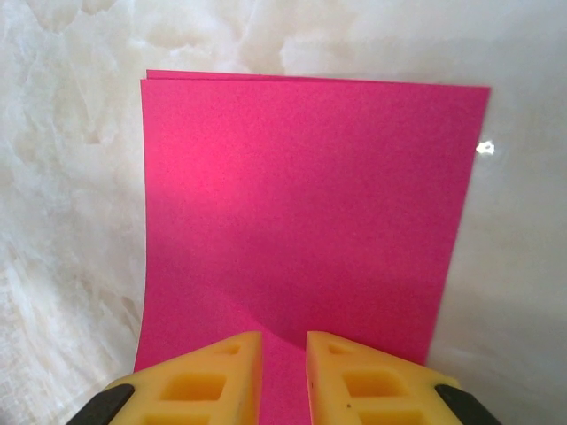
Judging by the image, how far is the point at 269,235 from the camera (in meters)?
0.091

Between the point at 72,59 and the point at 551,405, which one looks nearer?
the point at 551,405

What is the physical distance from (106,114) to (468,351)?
0.131 meters

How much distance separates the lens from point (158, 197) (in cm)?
11.5

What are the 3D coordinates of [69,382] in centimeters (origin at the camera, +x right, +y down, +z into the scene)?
(-13.2, 10.3, 21.2)

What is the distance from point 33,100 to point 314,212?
0.483ft

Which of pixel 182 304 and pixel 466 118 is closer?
pixel 466 118

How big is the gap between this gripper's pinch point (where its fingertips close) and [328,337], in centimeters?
1.5

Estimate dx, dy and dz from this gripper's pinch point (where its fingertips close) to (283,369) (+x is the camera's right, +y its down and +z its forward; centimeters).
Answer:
(-0.1, 0.9, 0.7)

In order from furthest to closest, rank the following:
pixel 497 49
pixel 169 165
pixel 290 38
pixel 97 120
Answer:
pixel 97 120 > pixel 169 165 > pixel 290 38 > pixel 497 49

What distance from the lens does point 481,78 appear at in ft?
0.193

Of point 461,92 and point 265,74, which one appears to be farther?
point 265,74

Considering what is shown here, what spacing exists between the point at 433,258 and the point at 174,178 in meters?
0.077

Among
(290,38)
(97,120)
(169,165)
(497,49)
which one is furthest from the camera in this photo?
(97,120)

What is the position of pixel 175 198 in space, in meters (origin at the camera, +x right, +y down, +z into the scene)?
(-0.034, -0.006, 0.109)

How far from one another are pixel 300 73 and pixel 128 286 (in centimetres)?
11.2

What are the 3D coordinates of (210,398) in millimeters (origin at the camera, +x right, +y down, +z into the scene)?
(-15, 38, 72)

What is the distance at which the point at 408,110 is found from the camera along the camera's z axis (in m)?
0.065

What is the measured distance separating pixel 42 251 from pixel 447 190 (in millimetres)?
206

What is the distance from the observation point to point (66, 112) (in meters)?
0.139

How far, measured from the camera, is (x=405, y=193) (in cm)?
6.9

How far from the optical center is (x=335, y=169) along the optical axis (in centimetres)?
7.6

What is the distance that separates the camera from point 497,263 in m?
0.064

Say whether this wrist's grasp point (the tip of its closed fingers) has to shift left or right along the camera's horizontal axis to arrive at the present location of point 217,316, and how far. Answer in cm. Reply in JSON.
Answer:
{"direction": "left", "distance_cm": 2.2}

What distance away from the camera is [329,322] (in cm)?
8.7

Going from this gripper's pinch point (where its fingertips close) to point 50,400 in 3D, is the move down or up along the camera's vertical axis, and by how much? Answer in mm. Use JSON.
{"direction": "down", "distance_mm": 95}

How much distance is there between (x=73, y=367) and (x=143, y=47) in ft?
0.625
